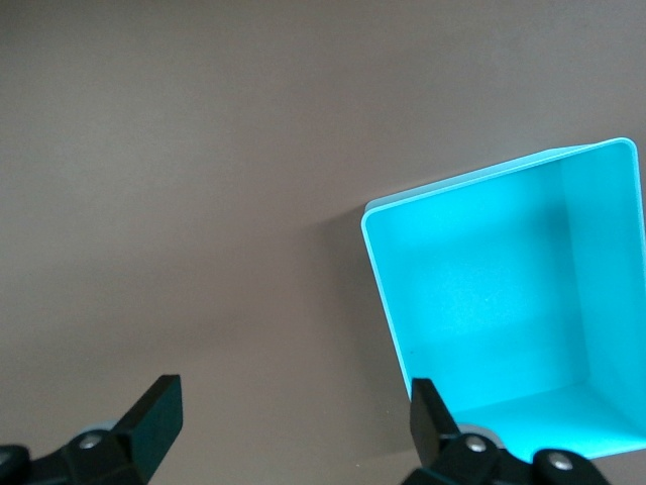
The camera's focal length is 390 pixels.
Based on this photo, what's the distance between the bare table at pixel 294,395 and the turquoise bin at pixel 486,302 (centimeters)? 26.8
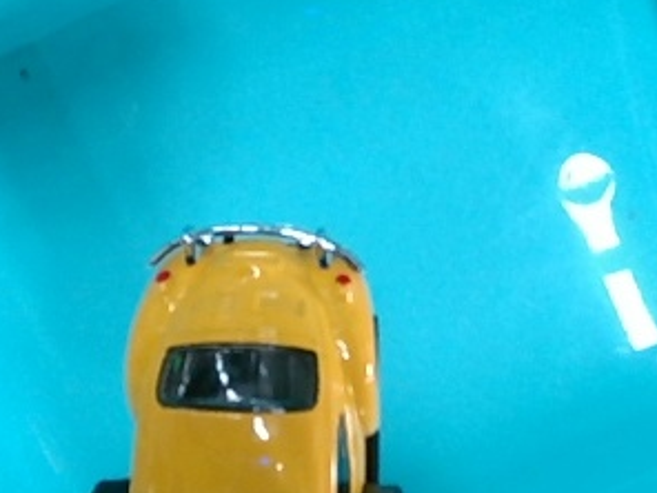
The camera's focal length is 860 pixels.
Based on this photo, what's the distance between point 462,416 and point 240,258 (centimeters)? 16.7
